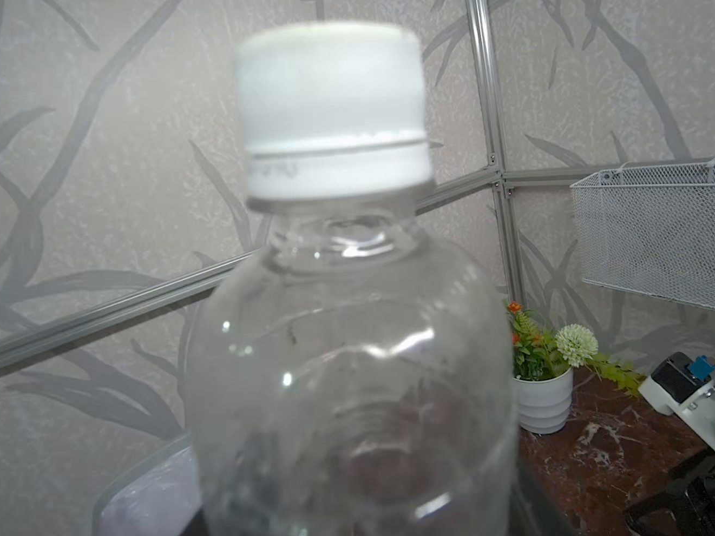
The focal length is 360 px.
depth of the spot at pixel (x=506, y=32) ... 29.3in
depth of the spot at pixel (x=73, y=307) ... 22.9in
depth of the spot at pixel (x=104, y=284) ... 23.3in
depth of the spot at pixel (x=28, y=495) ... 23.5in
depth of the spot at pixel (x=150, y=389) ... 25.4in
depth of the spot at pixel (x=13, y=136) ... 20.3in
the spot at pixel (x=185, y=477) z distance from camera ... 17.1in
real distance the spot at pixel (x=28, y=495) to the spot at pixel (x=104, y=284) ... 12.2in
